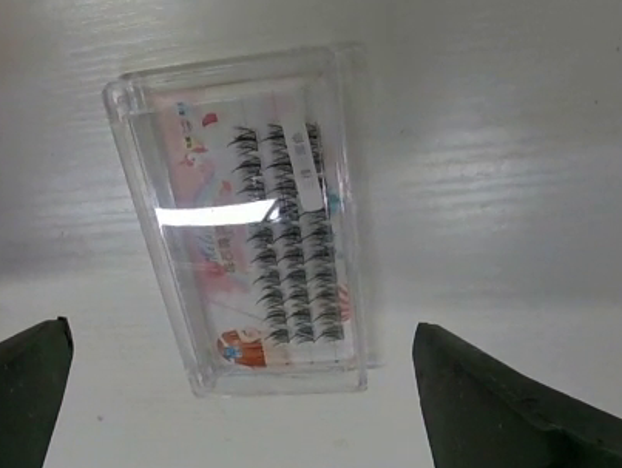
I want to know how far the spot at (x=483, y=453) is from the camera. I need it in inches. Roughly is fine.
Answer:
About 4 in.
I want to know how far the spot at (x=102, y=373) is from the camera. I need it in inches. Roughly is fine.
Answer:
About 9 in.
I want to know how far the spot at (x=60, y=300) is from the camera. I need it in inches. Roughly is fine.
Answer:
About 8 in.
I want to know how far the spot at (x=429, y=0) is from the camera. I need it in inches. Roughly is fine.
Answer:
About 6 in.
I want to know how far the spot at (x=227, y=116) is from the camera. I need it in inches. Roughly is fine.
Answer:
About 7 in.
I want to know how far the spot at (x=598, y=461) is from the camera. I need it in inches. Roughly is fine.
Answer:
About 3 in.
